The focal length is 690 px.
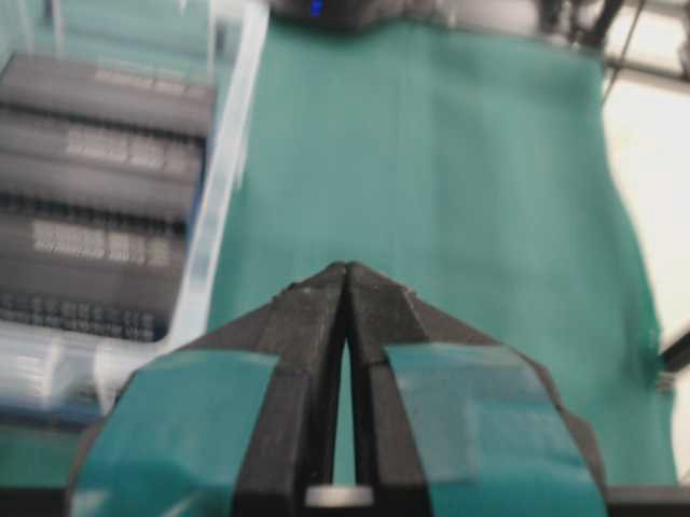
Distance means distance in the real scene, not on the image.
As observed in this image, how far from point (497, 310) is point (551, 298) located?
5.6 centimetres

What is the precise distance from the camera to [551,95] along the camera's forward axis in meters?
0.76

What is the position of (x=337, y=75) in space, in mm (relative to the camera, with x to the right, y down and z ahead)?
(4, -183, 706)

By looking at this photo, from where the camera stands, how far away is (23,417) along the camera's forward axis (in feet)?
1.39

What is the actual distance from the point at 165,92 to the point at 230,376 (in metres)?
0.42

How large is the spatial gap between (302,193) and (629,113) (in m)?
0.42

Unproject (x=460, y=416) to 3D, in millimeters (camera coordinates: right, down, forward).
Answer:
(16, 21, 88)

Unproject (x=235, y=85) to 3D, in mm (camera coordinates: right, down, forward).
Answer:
(-62, -106, 432)

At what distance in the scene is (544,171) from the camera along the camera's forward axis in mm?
688

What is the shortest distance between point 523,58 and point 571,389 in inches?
16.40

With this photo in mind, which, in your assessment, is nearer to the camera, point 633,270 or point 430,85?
point 633,270

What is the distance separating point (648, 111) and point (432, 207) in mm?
346

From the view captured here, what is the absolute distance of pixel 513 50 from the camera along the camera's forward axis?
0.80m

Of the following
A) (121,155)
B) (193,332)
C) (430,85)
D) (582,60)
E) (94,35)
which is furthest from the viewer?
(582,60)

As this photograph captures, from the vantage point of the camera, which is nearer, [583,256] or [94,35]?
[94,35]

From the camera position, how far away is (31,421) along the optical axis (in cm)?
43.1

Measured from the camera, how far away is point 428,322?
0.12 m

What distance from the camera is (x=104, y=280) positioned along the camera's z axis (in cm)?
37.9

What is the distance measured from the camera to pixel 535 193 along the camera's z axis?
668 mm

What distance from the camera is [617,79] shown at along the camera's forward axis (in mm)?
818

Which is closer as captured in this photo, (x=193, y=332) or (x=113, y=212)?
(x=193, y=332)

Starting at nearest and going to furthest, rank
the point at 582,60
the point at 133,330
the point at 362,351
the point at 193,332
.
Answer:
the point at 362,351 < the point at 193,332 < the point at 133,330 < the point at 582,60

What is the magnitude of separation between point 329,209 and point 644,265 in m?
0.30
